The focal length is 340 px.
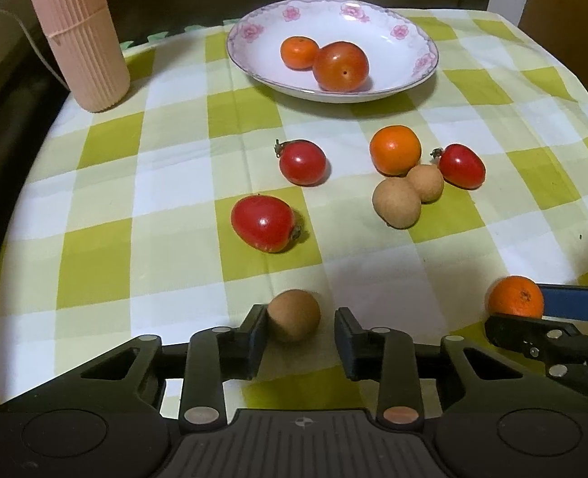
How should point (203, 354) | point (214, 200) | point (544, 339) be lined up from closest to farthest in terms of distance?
point (203, 354), point (544, 339), point (214, 200)

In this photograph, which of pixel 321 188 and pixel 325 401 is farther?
pixel 321 188

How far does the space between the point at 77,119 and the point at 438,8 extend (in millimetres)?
447

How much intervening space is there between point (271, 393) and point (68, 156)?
0.245 meters

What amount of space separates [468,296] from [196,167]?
194 millimetres

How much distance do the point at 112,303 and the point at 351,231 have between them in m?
0.148

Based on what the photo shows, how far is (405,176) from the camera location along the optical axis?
0.705ft

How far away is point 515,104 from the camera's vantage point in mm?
257

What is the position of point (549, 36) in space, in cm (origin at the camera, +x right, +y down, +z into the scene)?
(69.2, -55.3, 59.4)

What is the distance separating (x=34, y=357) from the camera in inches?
6.00

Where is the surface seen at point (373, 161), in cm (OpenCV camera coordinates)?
(5.2, -5.1, 21.3)

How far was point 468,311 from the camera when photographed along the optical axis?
6.71 inches

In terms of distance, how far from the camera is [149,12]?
30.4cm

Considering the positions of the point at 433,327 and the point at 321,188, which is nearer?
the point at 433,327

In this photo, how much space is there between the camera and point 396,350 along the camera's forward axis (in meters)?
0.090

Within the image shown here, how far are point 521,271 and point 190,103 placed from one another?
0.281 m

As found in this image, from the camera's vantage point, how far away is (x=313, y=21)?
302mm

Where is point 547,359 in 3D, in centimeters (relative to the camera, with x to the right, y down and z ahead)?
(10.8, 5.2, 10.8)

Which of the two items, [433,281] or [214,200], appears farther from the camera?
[214,200]

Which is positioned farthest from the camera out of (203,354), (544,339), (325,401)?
(325,401)

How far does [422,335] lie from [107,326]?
0.174 meters

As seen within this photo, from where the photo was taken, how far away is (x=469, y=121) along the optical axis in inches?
9.66

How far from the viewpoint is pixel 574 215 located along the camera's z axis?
19.7 cm
